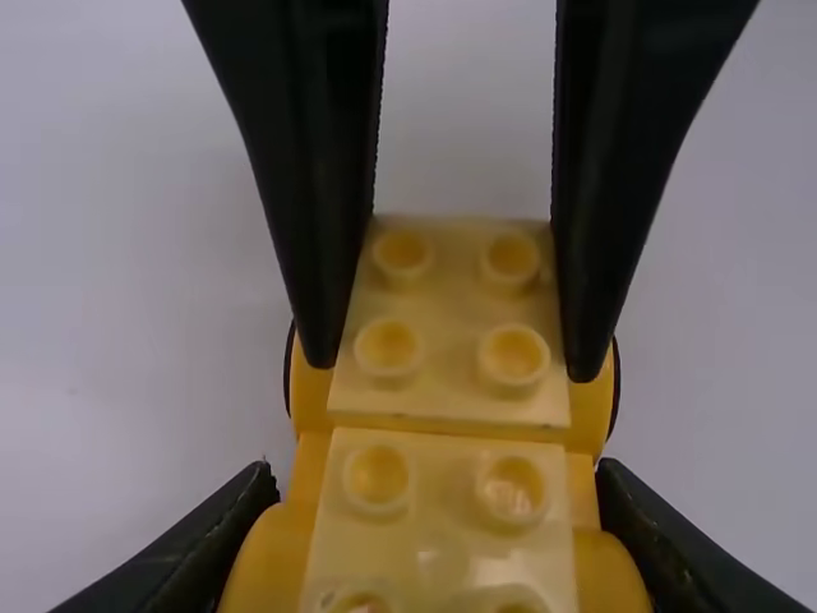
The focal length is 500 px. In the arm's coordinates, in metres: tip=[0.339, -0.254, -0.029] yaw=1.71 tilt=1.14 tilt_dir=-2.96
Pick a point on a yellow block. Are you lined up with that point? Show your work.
Yellow block: pixel (432, 522)
Going straight down, the gripper lands at: (422, 492)
Offset right in the picture: about 0.004 m
Offset up in the picture: about -0.016 m
Picture right, in the arm's axes = (cos(yaw), sin(yaw)) = (cos(1.71), sin(1.71)) = (-0.139, 0.990)
Picture up, in the arm's axes = (-sin(yaw), cos(yaw)) = (-0.990, -0.139)
Move = offset right * picture right + offset up * picture up = 0.004 * (-0.139, 0.990) + (-0.016) * (-0.990, -0.139) = (0.015, 0.006) m
Target = tip + move = (0.339, -0.254) + (0.015, 0.006) = (0.354, -0.248) m
Distance to move = sqrt(0.015^2 + 0.006^2) = 0.016 m
Lined up (within 0.02 m)? 0.016 < 0.02, so yes
